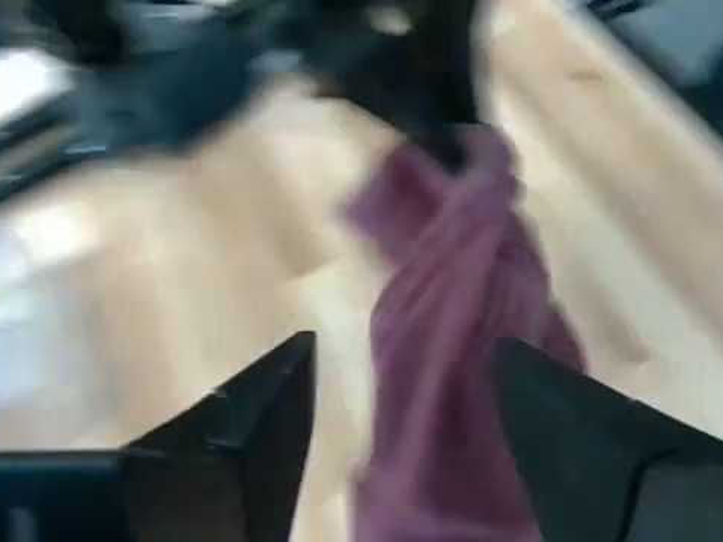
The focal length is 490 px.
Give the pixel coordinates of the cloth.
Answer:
[454,347]

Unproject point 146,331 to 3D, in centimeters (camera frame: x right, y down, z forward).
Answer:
(-15.1, 4.3, 34.7)

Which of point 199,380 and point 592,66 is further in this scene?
point 592,66

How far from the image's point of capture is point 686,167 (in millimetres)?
335

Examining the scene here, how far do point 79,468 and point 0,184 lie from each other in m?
0.476

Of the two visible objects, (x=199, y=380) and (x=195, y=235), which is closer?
(x=199, y=380)

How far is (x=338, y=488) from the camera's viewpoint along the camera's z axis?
291 millimetres

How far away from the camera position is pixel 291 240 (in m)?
0.358

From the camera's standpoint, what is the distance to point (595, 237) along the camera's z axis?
32.6 centimetres

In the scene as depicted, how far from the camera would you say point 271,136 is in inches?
15.56

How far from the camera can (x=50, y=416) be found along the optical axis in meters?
0.334

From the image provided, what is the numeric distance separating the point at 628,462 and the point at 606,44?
1.364 feet

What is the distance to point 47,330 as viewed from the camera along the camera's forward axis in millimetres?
358

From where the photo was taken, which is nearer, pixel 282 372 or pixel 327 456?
pixel 282 372

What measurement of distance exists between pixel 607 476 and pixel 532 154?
0.327 meters

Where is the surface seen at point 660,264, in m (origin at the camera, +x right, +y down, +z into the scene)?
(0.196, -0.004, 0.313)

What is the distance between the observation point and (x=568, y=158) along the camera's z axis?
351 millimetres

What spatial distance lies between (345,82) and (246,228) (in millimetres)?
221
